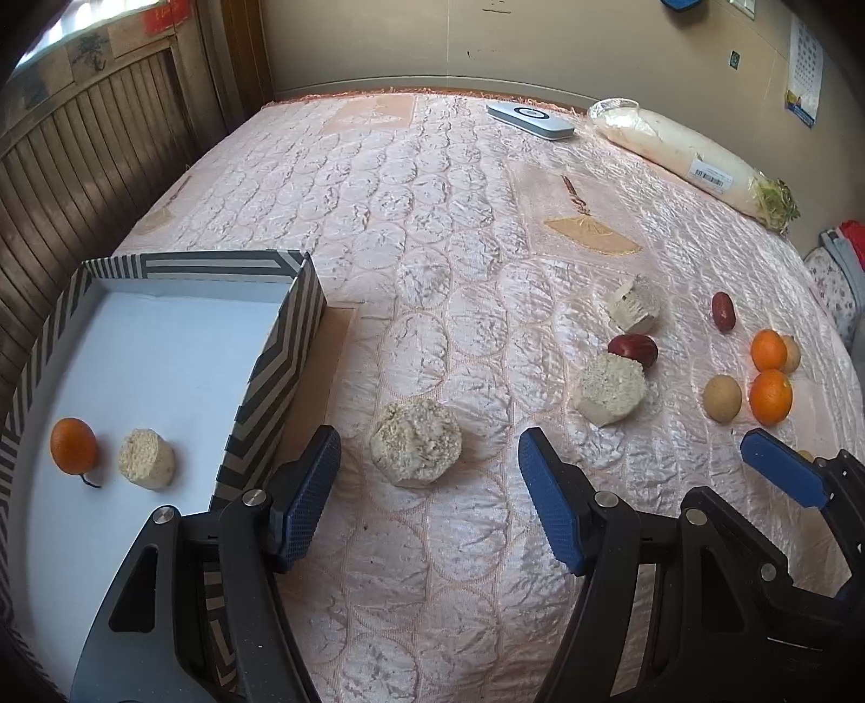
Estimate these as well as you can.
The pale rough chunk doesn't move. Which way, right or left, does the striped box @ 271,373 need to travel in the image to reach it?
right
Hey, can you tell me if the pale rough chunk is narrower than 5 centimetres? Return a boolean.
True
